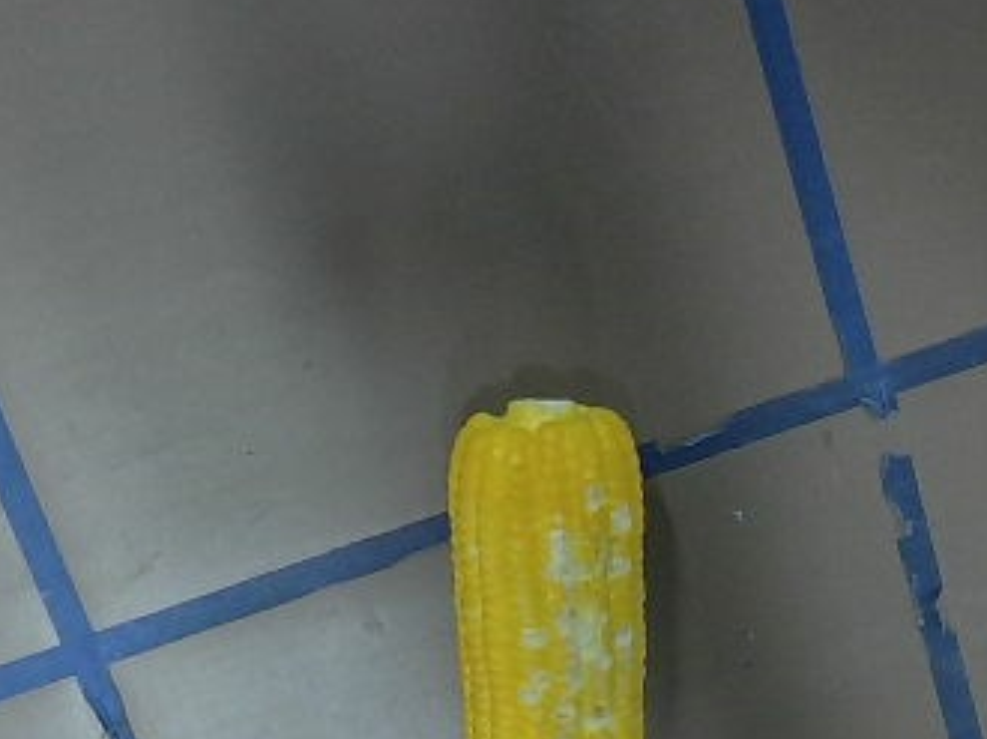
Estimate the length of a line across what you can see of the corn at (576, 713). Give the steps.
Physical size ≈ 4.6 cm
Endpoints: (467, 716), (640, 712)
Size in pixels = sqrt((640 - 467)^2 + (716 - 712)^2) = 173 px
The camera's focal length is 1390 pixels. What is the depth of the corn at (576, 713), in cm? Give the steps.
Depth = focal length * physical size / size in pixels = 1390 * 4.6 / 173 = 37.0 cm
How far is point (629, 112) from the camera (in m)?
0.378
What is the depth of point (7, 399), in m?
0.387
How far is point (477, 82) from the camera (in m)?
0.375
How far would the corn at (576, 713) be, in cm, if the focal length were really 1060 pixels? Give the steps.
Depth = focal length * physical size / size in pixels = 1060 * 4.6 / 173 = 28.2 cm
